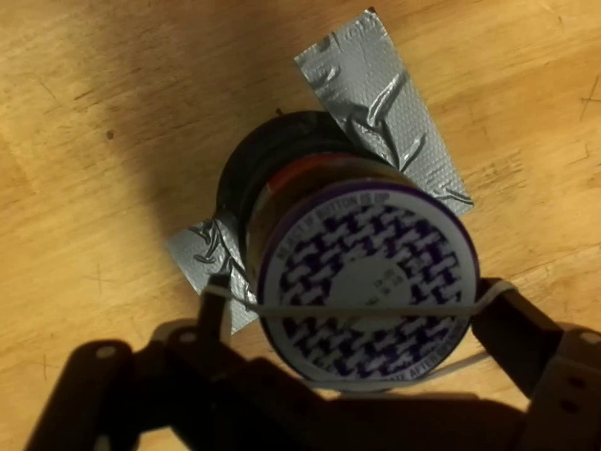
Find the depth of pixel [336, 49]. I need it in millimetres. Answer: Roughly 249mm.
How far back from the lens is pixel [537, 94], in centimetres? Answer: Roughly 27cm.
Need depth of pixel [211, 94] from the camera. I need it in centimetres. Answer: Roughly 25cm.
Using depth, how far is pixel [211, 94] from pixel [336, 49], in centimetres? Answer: Roughly 7cm.
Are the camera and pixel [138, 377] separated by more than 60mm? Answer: Yes.
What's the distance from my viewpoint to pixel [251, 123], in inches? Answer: Roughly 10in.
